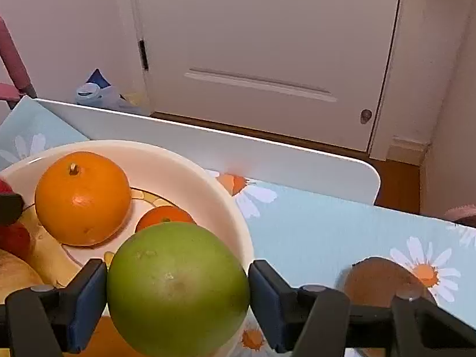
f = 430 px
If the camera fired its flash, would the large orange at (83, 193) catch less of that light than the green apple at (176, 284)? Answer in JSON.

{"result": "yes"}

If two balls were rolled at equal speed straight from the camera, one to the large orange at (83, 193) and one to the green apple, which object would be hit later, the green apple or the large orange at (83, 193)? Answer in JSON.

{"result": "the large orange"}

From the camera's view, a person staring at the large orange at (83, 193) hears 'look at the green apple'. Which way do they turn, left or right? Answer in JSON.

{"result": "right"}

If the image is turned a quarter turn counterclockwise, does the large orange at (83, 193) end up lower or higher than the green apple? Answer in JSON.

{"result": "lower"}

